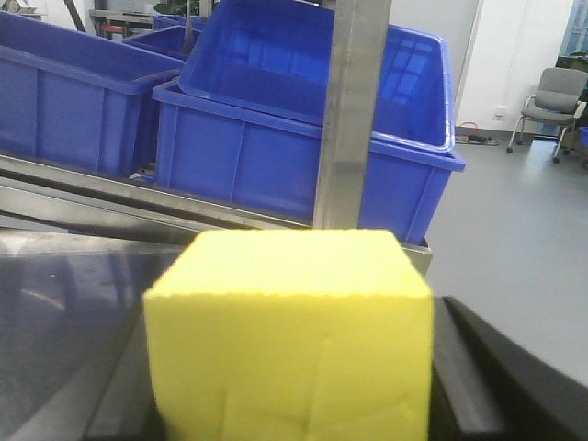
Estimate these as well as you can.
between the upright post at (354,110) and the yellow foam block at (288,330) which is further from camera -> The upright post
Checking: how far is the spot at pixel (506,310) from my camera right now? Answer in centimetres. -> Roughly 199.1 cm
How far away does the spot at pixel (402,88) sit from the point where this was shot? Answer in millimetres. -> Roughly 951 mm
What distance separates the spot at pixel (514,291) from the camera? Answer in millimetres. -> Roughly 2135 mm
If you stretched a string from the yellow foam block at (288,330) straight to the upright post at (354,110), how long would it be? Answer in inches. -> Roughly 21.4 in
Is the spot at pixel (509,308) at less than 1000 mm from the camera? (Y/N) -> N
